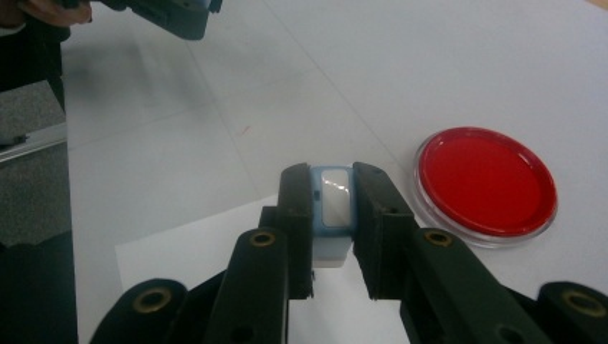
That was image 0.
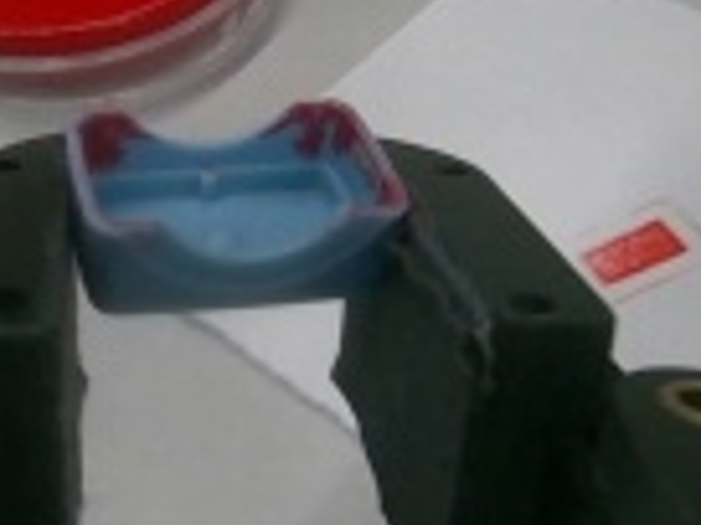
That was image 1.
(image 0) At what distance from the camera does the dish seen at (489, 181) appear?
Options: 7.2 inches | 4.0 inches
7.2 inches

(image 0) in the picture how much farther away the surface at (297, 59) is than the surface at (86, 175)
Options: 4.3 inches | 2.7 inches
2.7 inches

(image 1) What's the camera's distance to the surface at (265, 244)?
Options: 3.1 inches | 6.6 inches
3.1 inches

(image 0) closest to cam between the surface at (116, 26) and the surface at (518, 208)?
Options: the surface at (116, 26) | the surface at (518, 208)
the surface at (518, 208)

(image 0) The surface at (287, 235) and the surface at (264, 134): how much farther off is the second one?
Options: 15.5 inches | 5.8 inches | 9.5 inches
5.8 inches

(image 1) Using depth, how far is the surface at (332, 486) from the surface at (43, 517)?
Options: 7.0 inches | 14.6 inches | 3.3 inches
3.3 inches

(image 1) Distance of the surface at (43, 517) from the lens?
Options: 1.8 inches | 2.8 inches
2.8 inches

